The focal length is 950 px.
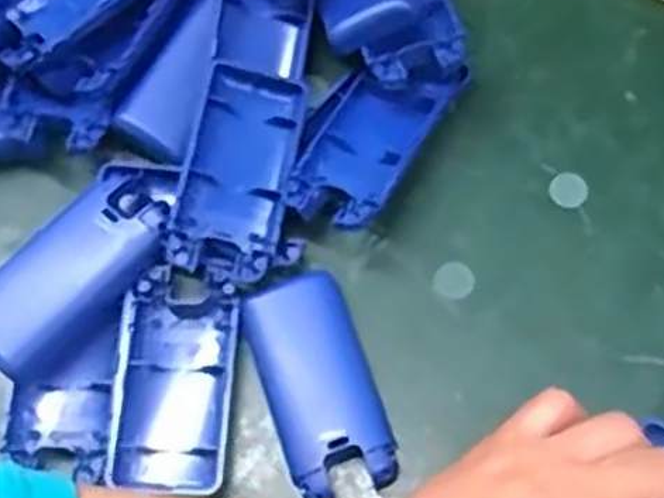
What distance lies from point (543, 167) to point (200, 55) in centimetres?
16.4

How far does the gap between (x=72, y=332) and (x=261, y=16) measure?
16.5cm

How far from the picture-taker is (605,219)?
16.69 inches

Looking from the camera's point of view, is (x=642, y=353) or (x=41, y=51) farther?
(x=41, y=51)

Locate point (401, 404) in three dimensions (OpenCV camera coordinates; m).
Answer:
(0.030, 0.066, 0.407)

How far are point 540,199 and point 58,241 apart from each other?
0.212m

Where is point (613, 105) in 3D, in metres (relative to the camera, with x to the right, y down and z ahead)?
(0.134, -0.068, 0.442)

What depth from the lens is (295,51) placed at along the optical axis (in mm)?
452

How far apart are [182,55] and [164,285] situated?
0.350 feet

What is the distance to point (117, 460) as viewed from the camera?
1.286 feet

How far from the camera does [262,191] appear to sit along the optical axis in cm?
42.1

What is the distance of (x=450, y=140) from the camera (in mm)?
443

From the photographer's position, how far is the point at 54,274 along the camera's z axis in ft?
1.353

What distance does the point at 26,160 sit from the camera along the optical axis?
0.453 meters

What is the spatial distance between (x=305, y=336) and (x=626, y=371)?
0.137 m

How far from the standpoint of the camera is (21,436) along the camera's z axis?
403 millimetres

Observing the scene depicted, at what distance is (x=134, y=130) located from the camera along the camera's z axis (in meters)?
0.439

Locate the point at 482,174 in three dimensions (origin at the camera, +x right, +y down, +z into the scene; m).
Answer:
(0.070, -0.035, 0.436)

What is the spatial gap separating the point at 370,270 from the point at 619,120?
13.8 cm
